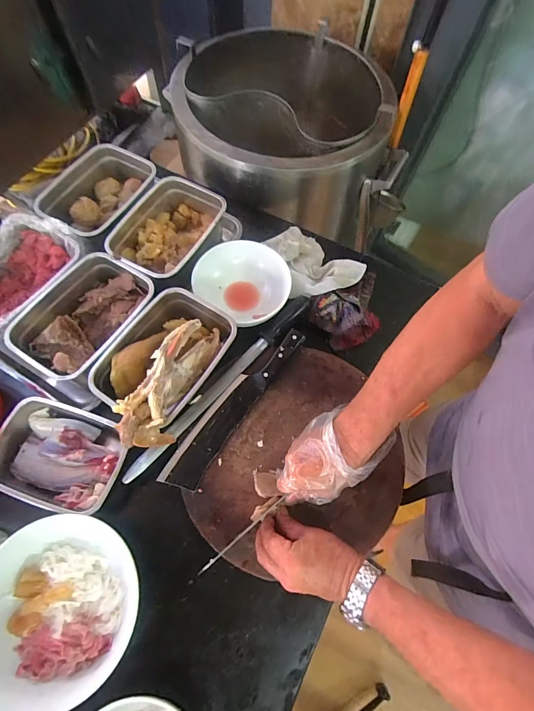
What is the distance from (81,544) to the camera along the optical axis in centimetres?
47.9

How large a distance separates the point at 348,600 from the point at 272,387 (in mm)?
292

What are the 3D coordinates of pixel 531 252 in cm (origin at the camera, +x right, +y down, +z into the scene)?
(21.2, -8.3, 28.2)

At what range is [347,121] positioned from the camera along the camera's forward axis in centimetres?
97.3

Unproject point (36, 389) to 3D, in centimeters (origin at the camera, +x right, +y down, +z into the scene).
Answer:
(-37.3, 5.5, 57.0)

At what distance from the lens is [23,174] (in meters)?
1.560

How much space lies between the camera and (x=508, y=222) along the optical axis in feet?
1.016

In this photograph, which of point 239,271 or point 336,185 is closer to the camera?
point 239,271

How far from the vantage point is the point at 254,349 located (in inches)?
23.16

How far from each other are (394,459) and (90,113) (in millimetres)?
1780

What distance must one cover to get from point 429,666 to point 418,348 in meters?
0.300

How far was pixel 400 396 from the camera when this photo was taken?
40.0cm

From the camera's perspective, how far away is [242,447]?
531 millimetres

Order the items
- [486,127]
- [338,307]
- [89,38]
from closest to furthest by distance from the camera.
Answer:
[338,307], [89,38], [486,127]

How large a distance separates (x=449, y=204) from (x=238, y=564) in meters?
1.660

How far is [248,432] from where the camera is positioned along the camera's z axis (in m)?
0.540

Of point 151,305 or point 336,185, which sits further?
point 336,185

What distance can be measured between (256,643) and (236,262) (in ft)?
1.903

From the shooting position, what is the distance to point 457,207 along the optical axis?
1549mm

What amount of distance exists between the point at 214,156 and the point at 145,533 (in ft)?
2.267

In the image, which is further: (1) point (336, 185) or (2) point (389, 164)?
(2) point (389, 164)

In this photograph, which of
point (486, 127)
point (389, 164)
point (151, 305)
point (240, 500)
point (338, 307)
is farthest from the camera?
point (486, 127)

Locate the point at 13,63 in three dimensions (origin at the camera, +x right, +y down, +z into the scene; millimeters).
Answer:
(-878, -1013, 1221)
